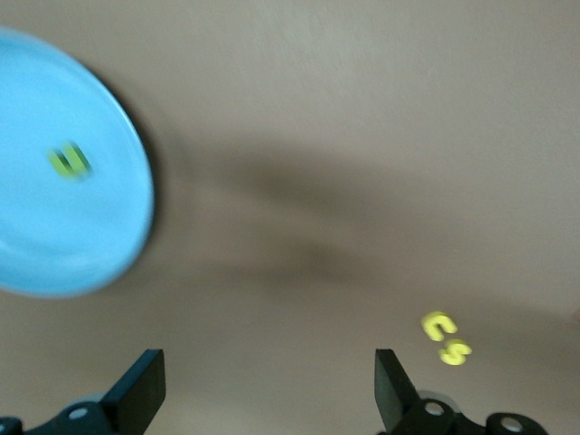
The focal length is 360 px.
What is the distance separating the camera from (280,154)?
0.28m

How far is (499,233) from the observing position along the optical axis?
30.1 cm

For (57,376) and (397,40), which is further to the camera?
(57,376)

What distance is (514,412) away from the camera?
0.36 metres

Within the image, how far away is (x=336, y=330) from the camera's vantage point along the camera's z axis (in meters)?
0.33

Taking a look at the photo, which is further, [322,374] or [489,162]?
[322,374]

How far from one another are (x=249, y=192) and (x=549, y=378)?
346mm

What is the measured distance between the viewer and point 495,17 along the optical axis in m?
0.25

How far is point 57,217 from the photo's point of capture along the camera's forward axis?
0.971ft

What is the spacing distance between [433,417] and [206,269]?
0.810ft

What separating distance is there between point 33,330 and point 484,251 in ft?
1.40

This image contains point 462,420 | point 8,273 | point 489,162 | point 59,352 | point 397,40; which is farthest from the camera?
point 59,352

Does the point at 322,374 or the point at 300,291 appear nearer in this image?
the point at 300,291

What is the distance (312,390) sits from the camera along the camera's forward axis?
0.36m

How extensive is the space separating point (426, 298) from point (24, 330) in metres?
0.38

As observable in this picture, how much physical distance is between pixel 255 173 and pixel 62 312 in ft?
0.75

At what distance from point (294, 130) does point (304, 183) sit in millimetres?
43

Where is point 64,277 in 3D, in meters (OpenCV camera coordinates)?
(-0.194, 0.051, 0.305)

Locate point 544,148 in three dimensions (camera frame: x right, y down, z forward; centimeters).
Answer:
(20.2, -5.5, 27.9)

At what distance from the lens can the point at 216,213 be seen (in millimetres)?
301

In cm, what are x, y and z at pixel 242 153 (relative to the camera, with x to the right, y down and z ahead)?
(-3.8, -5.1, 28.5)

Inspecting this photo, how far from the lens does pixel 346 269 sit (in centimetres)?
31.4

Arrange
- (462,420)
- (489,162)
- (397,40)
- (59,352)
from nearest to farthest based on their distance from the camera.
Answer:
(462,420) < (397,40) < (489,162) < (59,352)
